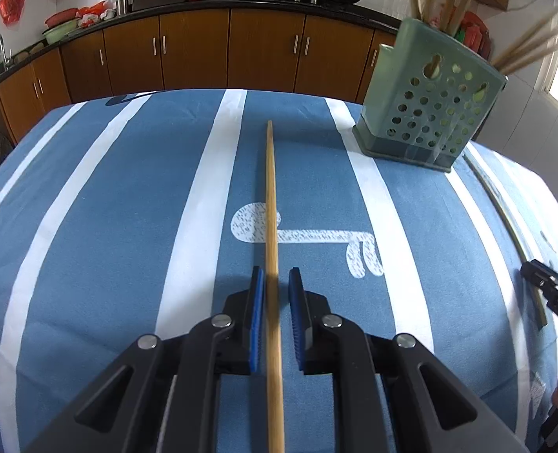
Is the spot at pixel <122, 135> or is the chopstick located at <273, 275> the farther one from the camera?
spot at pixel <122, 135>

